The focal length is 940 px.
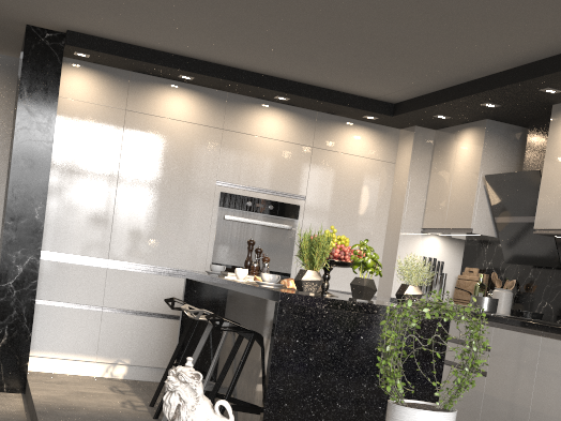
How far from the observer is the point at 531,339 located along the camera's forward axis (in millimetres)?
5488

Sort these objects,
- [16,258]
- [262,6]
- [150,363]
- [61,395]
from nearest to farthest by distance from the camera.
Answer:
[262,6], [61,395], [16,258], [150,363]

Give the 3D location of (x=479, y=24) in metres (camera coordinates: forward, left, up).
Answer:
(4.97, -1.03, 0.95)

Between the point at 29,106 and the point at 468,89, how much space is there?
9.82 feet

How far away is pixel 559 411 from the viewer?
5075 mm

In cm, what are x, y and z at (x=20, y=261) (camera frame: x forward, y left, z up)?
(677, 180, -38)

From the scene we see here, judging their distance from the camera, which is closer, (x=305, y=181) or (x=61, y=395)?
(x=61, y=395)

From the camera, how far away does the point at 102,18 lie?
6.29 meters

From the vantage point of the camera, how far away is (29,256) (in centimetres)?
678

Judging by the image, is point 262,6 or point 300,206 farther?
point 300,206

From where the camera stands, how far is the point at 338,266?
4.88 meters

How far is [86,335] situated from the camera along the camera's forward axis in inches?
284

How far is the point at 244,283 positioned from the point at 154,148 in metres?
2.57

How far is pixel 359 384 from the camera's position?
4458 millimetres

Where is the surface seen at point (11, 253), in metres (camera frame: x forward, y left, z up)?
(6.75, 1.85, -0.32)

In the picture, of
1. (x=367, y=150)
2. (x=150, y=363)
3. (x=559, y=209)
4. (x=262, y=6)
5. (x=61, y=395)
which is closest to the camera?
(x=262, y=6)

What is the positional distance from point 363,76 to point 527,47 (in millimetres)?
1634

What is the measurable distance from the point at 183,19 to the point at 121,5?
0.36 meters

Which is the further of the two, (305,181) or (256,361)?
(305,181)

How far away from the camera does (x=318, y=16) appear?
17.6 feet

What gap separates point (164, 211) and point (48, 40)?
4.73 feet

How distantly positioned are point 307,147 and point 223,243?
104cm

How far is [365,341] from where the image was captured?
14.7 ft
